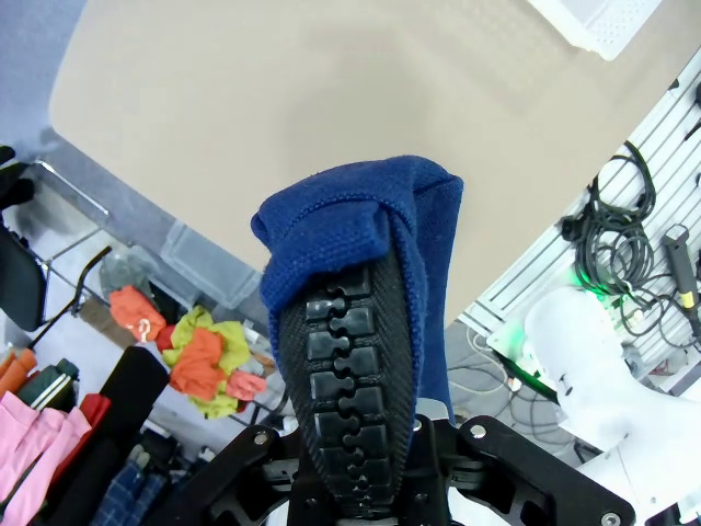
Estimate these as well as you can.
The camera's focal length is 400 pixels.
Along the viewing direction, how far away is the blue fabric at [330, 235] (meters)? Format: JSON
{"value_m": 0.076}
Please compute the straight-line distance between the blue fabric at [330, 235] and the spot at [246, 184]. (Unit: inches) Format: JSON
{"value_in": 14.6}
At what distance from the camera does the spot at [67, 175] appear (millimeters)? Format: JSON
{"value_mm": 1371}
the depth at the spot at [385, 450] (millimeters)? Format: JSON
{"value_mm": 75}
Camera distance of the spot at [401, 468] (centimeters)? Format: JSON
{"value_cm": 7.8}
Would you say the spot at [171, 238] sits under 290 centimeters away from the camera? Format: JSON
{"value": true}
